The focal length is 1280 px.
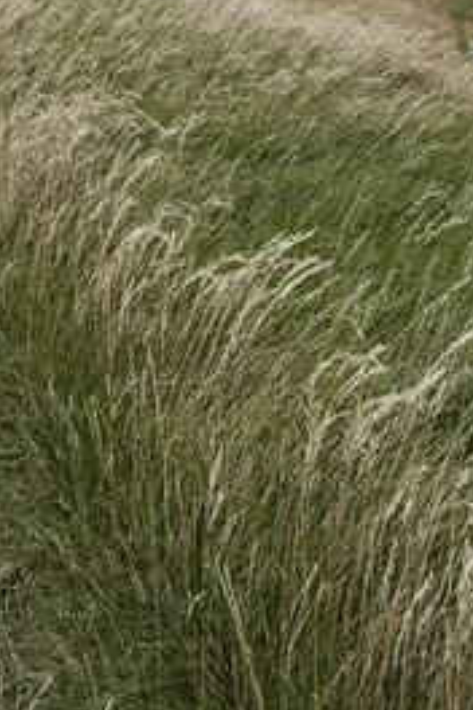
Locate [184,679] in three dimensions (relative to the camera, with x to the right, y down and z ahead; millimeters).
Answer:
(-117, 719, 2935)

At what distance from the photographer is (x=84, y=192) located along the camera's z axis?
15.1 feet

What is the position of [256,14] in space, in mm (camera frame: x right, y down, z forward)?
(145, -2456, 9041)

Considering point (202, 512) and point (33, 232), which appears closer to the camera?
point (202, 512)

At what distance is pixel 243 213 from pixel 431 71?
11.6 feet

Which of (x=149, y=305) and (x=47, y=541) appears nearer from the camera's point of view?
(x=47, y=541)

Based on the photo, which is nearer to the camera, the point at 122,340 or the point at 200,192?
the point at 122,340

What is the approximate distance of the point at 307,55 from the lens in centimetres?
788

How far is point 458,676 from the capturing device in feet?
8.02

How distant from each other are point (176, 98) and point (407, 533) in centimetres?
409

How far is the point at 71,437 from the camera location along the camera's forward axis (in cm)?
349

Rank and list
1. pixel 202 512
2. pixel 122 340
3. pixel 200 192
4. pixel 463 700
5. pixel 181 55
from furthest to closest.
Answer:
1. pixel 181 55
2. pixel 200 192
3. pixel 122 340
4. pixel 202 512
5. pixel 463 700

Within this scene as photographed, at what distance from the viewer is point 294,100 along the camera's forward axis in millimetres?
6673

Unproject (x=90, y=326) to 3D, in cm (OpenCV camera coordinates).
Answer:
(-46, -9, 401)

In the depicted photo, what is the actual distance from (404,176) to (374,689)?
3.45m

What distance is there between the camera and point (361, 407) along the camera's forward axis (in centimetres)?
303

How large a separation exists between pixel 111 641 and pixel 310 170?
9.76ft

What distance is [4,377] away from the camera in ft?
13.2

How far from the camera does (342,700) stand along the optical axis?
265cm

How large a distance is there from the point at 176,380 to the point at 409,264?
4.30ft

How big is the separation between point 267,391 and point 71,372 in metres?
0.67

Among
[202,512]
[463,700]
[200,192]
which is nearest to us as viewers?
[463,700]

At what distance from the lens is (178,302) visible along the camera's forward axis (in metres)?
4.12
